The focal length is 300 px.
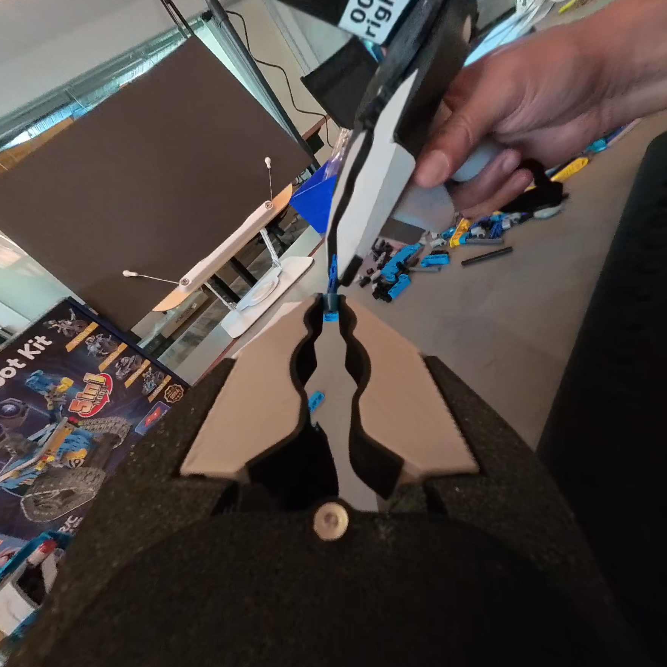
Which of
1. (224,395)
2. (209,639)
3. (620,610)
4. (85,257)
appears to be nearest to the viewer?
(209,639)

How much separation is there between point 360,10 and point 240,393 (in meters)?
0.217

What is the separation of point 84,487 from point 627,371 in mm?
605

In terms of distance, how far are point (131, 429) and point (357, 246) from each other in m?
0.502

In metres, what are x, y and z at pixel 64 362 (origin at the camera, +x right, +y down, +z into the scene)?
(-0.361, 0.037, 0.413)

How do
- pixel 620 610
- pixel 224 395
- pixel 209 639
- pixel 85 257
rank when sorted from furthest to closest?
pixel 85 257 > pixel 620 610 > pixel 224 395 > pixel 209 639

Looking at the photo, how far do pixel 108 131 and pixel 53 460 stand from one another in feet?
1.613

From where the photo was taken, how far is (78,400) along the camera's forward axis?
0.426 metres

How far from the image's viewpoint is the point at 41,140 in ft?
10.143

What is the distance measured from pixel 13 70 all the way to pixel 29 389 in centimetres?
403.8

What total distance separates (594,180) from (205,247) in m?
0.512

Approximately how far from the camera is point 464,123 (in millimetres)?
141

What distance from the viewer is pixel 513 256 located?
0.921ft

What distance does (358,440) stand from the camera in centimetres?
7.4

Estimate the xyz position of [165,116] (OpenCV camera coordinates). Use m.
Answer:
(-0.276, -0.359, 0.492)

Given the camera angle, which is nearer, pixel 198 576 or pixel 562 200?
pixel 198 576

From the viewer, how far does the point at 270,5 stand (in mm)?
3731

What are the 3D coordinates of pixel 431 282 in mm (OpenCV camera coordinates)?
(108, -57, 330)

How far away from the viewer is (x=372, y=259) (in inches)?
17.97

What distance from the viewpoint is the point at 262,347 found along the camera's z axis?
9.9 centimetres

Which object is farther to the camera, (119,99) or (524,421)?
(119,99)

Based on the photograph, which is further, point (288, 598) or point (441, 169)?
point (441, 169)

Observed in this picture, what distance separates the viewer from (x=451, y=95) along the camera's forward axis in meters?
0.156
